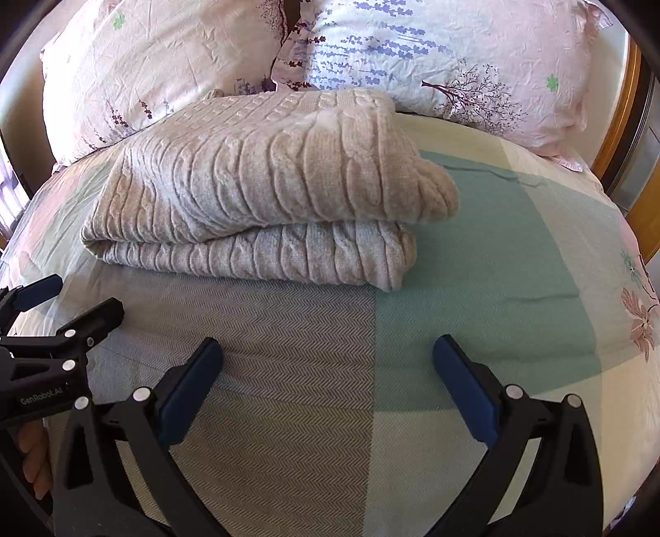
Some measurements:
Does pixel (495, 174) fall at a range of less than 30 cm from the camera?
Yes

How much is the distance from pixel (404, 377) to pixel (495, 174) in centimeters? Roughly is fine. Number only.
24

Pixel (397, 69) is how far from pixel (477, 317) in centimeters? Roughly is fine. Number only.
28

Compute the depth of pixel (397, 69) in camera coordinates. (Unit: centimeters) Roughly is fine. Number only.
22

Depth order question: does pixel (261, 387) come after pixel (477, 317) going away from the camera?
No

